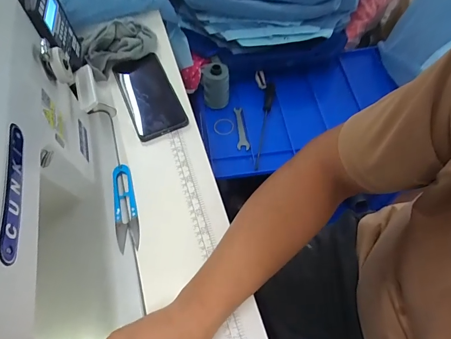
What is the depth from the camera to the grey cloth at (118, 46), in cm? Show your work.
Edge pixels: (87, 62), (148, 27)
Actual size across the view ≈ 11.7 cm
Size in pixels = √((148 − 87)² + (62 − 27)²) = 70 px
Focal length ≈ 330 px
Distance = focal length × actual size ÷ size in pixels = 330 × 11.7 ÷ 70 = 55.2 cm
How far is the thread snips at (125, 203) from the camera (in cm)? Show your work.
Edge pixels: (125, 164), (134, 248)
Actual size across the view ≈ 10.9 cm
Size in pixels = √((134 − 125)² + (248 − 164)²) = 84 px
Distance = focal length × actual size ÷ size in pixels = 330 × 10.9 ÷ 84 = 42.8 cm
